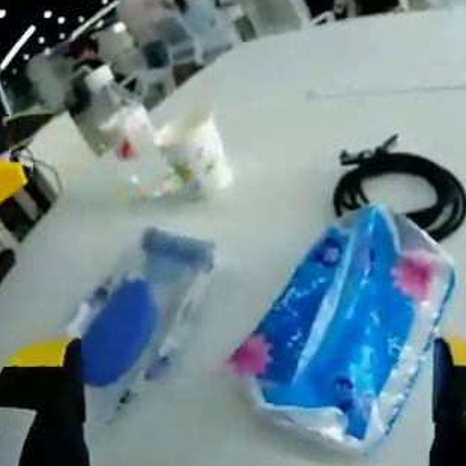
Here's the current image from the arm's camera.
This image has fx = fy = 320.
With a gradient filter shading the lower part of the frame, which of the paper cup seen at (x=191, y=143) or the blue tissue pack seen at (x=328, y=364) receives heavier shading? -> the blue tissue pack
First claim: the blue tissue pack seen at (x=328, y=364) is nearer the camera than the paper cup seen at (x=191, y=143). Second claim: the paper cup seen at (x=191, y=143) is nearer the camera than the blue tissue pack seen at (x=328, y=364). Which is true, the first claim or the second claim? -> the first claim
Would nudging the paper cup seen at (x=191, y=143) rightward in the camera's view give it more room from the blue tissue pack seen at (x=328, y=364)? -> no
If a detector's box for the paper cup seen at (x=191, y=143) landed squarely on the blue tissue pack seen at (x=328, y=364), is the box displaced to the left or right of where it belongs? -> right
If both were the same real size, which would look smaller in the photo: the blue tissue pack seen at (x=328, y=364) or the paper cup seen at (x=191, y=143)? -> the paper cup
